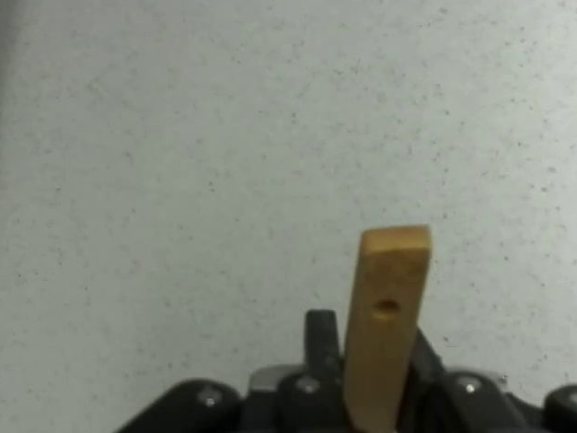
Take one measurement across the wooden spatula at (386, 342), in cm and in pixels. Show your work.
Actual size ≈ 1.3 cm
Edges: (346, 336), (413, 347)
Size in the image = √((413 − 346)² + (347 − 336)²) = 68 px
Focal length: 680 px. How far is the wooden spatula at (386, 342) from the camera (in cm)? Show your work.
Distance = focal length × actual size ÷ size in the image = 680 × 1.3 ÷ 68 = 13.0 cm
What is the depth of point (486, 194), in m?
0.312
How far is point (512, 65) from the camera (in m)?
0.316
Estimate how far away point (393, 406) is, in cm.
13.8
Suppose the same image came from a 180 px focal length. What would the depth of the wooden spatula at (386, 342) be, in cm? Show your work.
Distance = focal length × actual size ÷ size in the image = 180 × 1.3 ÷ 68 = 3.4 cm
